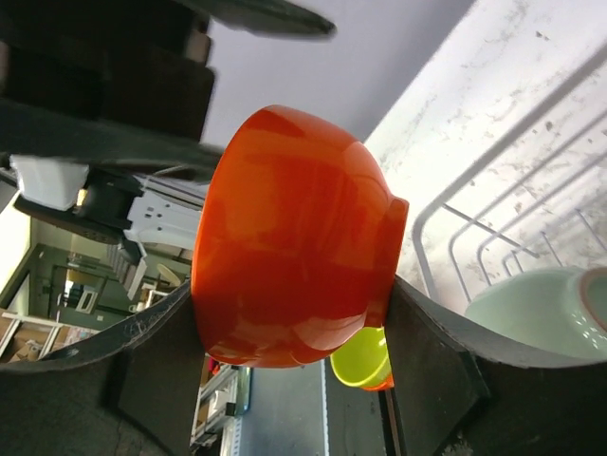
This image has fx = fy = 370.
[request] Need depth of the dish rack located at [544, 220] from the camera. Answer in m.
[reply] 0.335 meters.
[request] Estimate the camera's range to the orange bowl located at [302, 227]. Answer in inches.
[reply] 4.3 inches.
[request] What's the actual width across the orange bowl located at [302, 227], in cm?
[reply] 6.5 centimeters.
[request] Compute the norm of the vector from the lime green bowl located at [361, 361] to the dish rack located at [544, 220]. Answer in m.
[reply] 0.235 meters.
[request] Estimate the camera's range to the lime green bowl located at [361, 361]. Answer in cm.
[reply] 41.9 centimeters.
